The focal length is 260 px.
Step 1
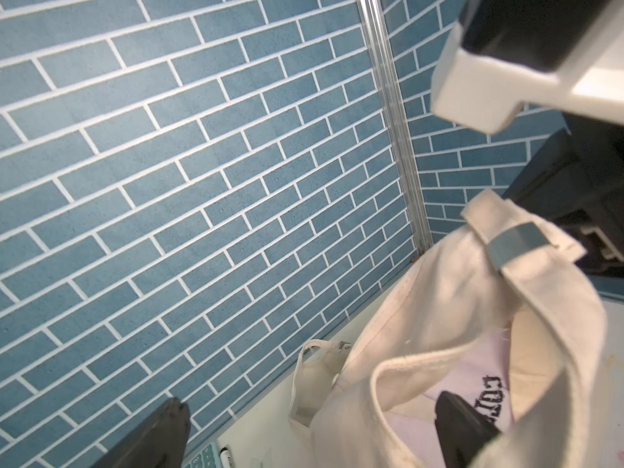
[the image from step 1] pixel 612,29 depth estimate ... 5.8 centimeters
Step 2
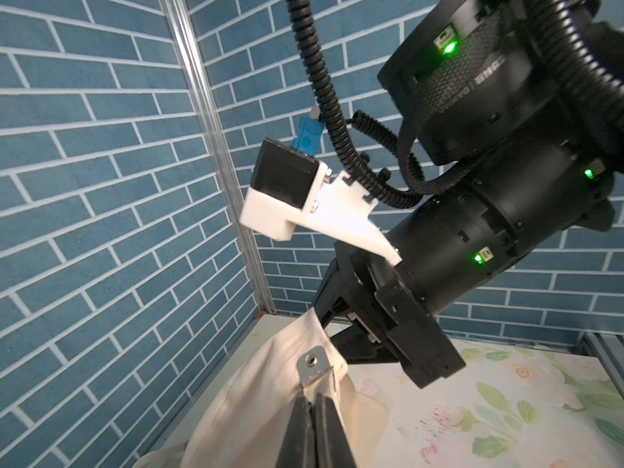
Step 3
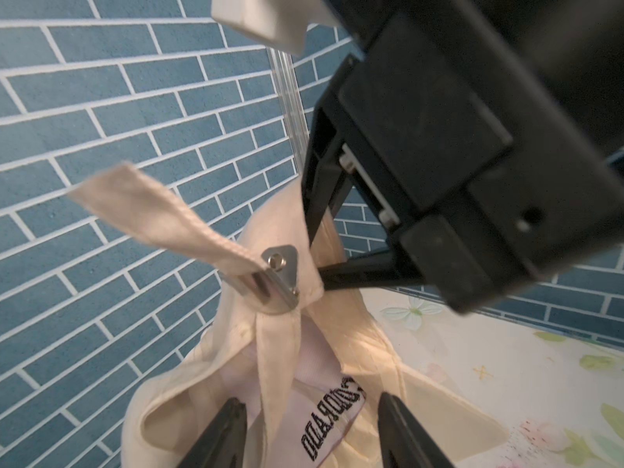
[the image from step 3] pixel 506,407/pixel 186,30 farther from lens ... Pixel 186,30
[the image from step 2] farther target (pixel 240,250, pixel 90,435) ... Pixel 240,250
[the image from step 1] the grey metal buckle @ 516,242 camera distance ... 11.9 centimeters
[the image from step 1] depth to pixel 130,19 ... 40.5 centimeters
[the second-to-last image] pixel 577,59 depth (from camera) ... 9.6 centimeters
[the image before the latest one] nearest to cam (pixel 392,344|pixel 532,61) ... Pixel 532,61
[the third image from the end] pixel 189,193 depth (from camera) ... 46.4 centimeters
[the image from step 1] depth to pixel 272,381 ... 60.0 centimeters
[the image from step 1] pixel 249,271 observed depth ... 53.8 centimeters
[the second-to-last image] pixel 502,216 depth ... 12.6 centimeters
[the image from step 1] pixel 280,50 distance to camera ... 52.3 centimeters
